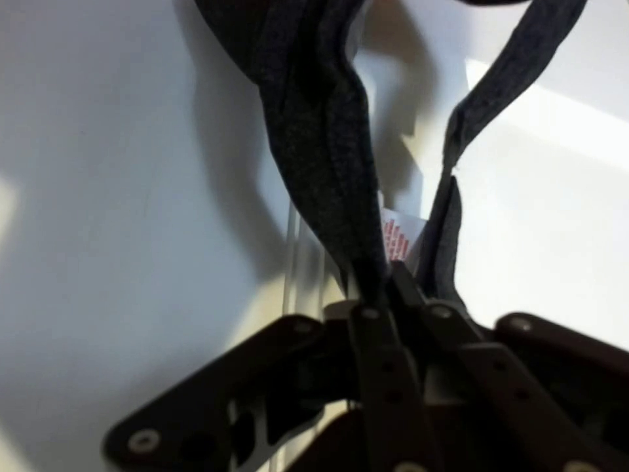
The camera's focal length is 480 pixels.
Q: Of pixel (373, 206) and pixel (131, 62), which is a longer way from the camera?
A: pixel (131, 62)
Q: For this image, determine the depth of pixel (341, 176). (Unit: cm)
A: about 15.4 centimeters
Q: Guess how far pixel (419, 202) is from the lens. (Unit: cm)
A: about 25.3 centimeters
Q: How far does pixel (88, 276) lie from the point of view of this shot? (Unit: cm)
A: about 19.4 centimeters
Q: camera to pixel (146, 177) distance pls
(Unit: cm)
A: about 21.4 centimeters
